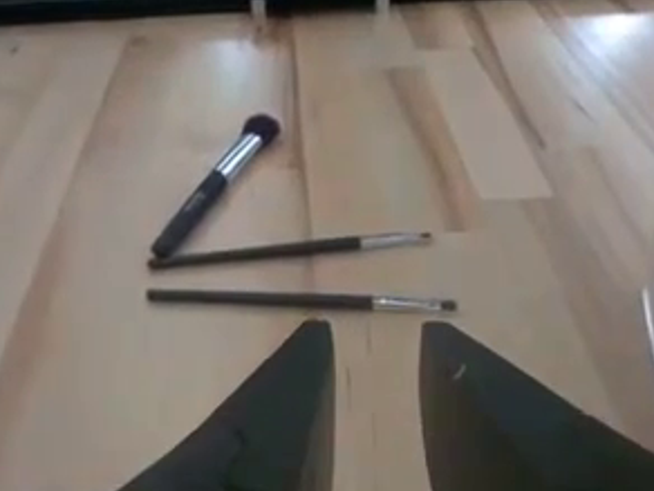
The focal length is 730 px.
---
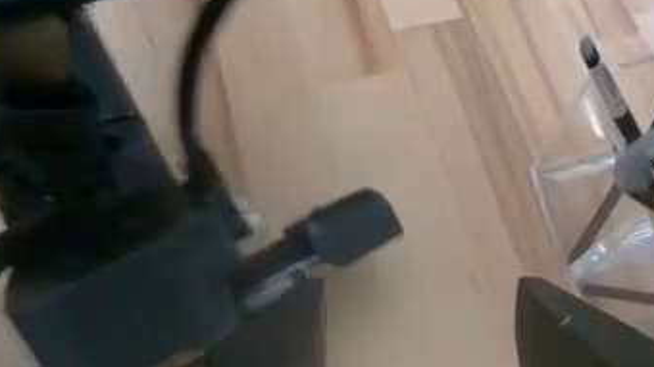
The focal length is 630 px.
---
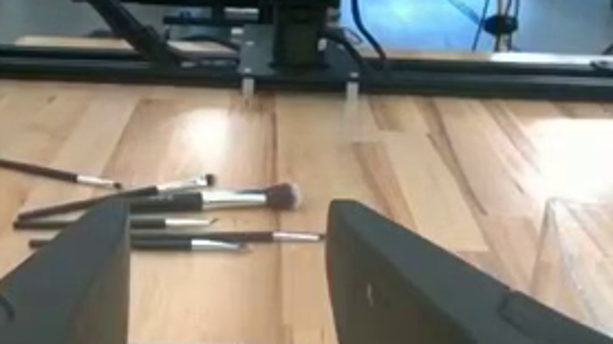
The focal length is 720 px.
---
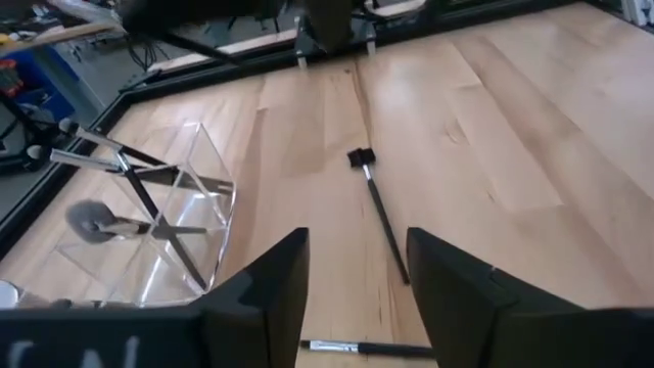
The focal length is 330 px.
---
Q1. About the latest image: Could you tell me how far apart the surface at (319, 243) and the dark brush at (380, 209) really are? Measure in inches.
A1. 2.2 inches

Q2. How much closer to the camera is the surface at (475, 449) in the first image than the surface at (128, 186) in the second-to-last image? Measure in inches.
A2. 17.8 inches

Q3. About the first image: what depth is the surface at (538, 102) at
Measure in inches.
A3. 19.2 inches

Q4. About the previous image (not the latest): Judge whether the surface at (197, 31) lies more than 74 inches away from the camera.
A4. no

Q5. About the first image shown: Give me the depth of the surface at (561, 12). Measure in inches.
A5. 24.0 inches

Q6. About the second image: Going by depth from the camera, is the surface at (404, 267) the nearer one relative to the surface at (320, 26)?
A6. yes

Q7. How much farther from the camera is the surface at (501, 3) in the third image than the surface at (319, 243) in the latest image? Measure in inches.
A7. 45.2 inches

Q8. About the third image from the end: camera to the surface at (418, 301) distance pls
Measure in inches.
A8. 10.7 inches

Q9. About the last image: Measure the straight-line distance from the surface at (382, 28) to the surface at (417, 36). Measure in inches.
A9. 2.1 inches

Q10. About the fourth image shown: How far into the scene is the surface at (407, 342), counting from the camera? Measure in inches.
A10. 7.7 inches

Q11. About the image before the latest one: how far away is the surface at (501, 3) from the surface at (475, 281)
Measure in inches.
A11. 55.4 inches

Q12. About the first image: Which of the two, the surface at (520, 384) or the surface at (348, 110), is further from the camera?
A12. the surface at (348, 110)

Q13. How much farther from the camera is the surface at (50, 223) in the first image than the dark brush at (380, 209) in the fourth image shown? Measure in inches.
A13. 4.8 inches

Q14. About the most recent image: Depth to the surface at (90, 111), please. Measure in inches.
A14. 94.5 inches

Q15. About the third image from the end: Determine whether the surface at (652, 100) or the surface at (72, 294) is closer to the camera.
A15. the surface at (72, 294)

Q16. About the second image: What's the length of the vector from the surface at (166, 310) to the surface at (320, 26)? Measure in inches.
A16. 8.6 inches

